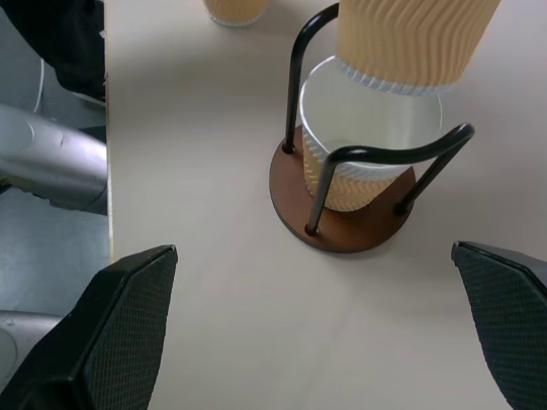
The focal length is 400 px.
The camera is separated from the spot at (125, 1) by 35.0 centimetres.
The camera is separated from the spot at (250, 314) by 26.9 centimetres.
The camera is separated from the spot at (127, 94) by 32.0 centimetres.
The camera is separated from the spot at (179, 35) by 34.1 centimetres.
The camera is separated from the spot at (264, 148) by 30.8 centimetres.
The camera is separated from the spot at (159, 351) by 8.7 centimetres.
